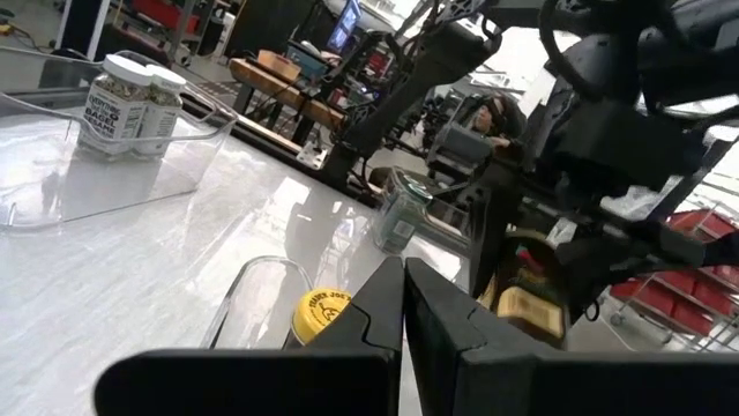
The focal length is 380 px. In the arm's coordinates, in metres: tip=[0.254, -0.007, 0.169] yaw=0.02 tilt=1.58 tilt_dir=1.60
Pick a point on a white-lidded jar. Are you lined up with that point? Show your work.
White-lidded jar: pixel (119, 87)
Going straight down, the gripper lands: below the image
Error right in the image ~ -0.275 m
Error up in the image ~ 0.326 m
Image right, in the arm's axes = (cos(yaw), sin(yaw)) = (cos(0.02), sin(0.02)) = (1.000, 0.020)
Image up, in the arm's axes = (-sin(yaw), cos(yaw)) = (-0.020, 1.000)
Move = error right * image right + error up * image up = -0.275 * (1.000, 0.020) + 0.326 * (-0.020, 1.000) = (-0.282, 0.321) m
New position = tip + move = (0.254, -0.007) + (-0.282, 0.321) = (-0.028, 0.314) m
Length of the move = sqrt((-0.282)**2 + 0.321**2) = 0.427 m
Lined up (within 0.02 m)? 0.427 >= 0.02, so no
